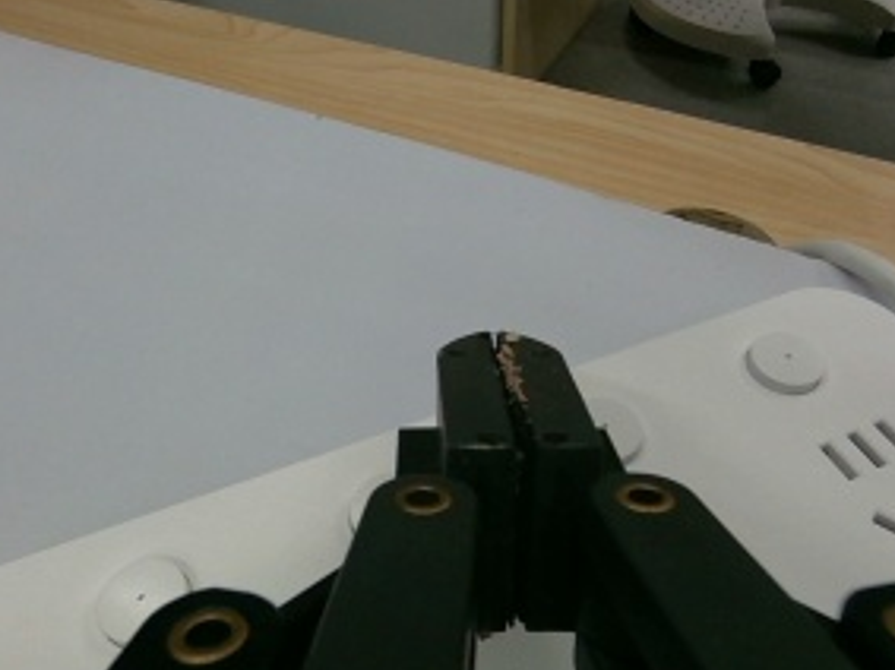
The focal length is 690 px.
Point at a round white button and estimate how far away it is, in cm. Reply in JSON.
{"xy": [785, 368], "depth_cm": 13.4}
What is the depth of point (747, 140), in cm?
28.2
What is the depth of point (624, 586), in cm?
6.4
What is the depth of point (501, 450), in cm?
7.8
